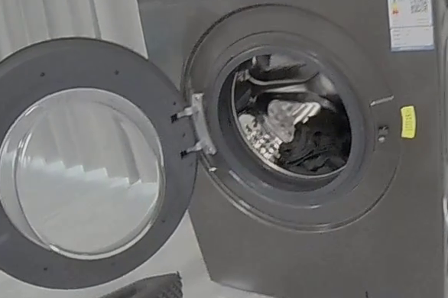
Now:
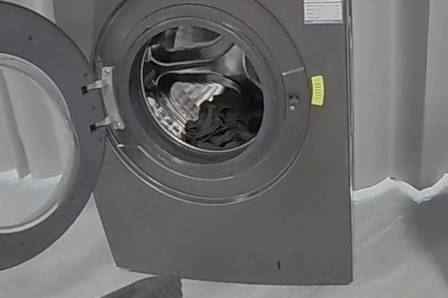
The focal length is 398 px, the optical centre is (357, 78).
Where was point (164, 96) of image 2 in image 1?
[262, 114]
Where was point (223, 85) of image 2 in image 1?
[320, 104]
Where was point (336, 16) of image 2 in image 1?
[425, 40]
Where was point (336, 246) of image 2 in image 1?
[426, 279]
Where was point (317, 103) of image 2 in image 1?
[408, 135]
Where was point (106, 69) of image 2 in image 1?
[196, 95]
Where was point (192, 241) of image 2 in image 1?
[282, 263]
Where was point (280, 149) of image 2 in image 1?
[368, 180]
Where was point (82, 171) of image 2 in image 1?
[172, 196]
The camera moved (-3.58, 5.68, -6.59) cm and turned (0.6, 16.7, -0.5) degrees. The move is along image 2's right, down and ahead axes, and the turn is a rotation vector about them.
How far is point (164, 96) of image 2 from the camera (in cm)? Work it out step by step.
In image 1: (262, 114)
Lens distortion: too large to triangulate
Depth by eye ≈ 101.2 cm
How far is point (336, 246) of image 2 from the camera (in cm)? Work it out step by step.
In image 1: (426, 279)
Lens distortion: too large to triangulate
Depth by eye ≈ 81.3 cm
